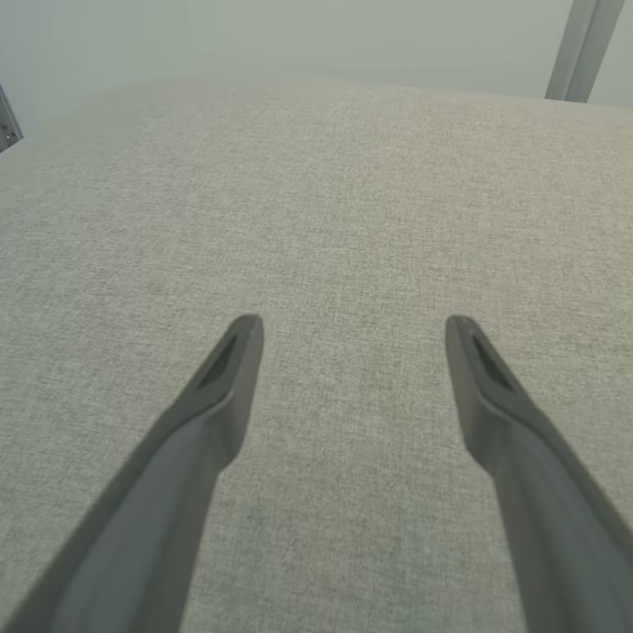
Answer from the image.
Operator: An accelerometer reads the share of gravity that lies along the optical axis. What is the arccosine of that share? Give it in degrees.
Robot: 40
